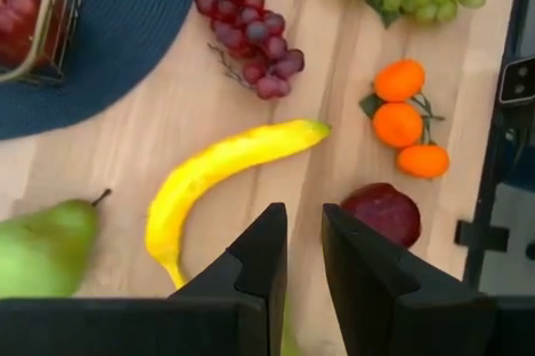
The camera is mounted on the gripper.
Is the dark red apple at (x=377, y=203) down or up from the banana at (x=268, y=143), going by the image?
Down.
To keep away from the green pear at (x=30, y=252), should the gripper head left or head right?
Right.
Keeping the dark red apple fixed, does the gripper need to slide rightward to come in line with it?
Yes.
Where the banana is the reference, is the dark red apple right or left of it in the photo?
Right.
